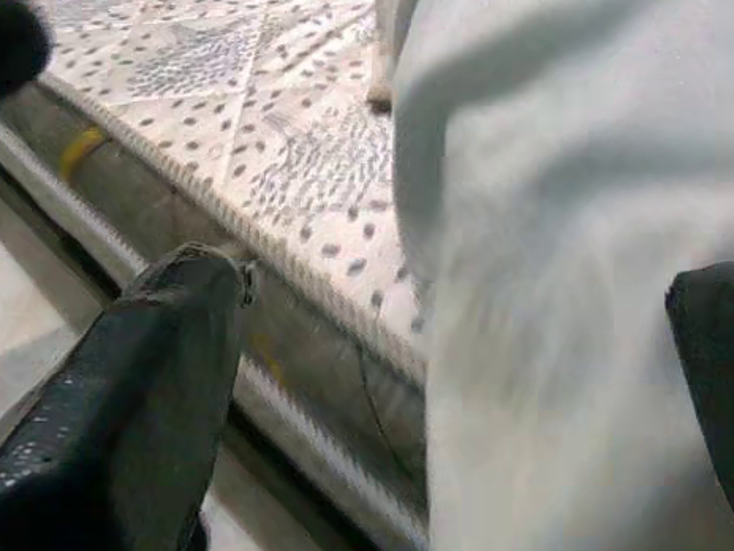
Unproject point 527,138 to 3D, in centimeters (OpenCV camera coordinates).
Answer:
(3.5, -2.9, 13.5)

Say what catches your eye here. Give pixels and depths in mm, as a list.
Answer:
- pillow [617,197]: 110 mm

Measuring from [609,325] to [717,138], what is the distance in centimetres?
3.5

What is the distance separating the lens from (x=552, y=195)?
0.405 ft

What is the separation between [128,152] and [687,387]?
1.137 feet

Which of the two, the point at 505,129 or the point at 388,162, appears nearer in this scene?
the point at 505,129

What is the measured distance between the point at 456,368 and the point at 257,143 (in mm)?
233

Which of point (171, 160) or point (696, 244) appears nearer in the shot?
point (696, 244)

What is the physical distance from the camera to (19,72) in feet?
0.445

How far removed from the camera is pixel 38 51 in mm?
137

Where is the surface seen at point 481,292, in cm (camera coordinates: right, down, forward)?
(2.6, 0.4, 14.5)

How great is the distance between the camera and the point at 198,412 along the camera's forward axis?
81 millimetres

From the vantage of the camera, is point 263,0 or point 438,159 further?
point 263,0

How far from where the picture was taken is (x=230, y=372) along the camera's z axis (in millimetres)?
97

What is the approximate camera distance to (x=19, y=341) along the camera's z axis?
2.918 ft

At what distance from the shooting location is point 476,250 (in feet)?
0.481

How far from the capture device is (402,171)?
0.200 metres
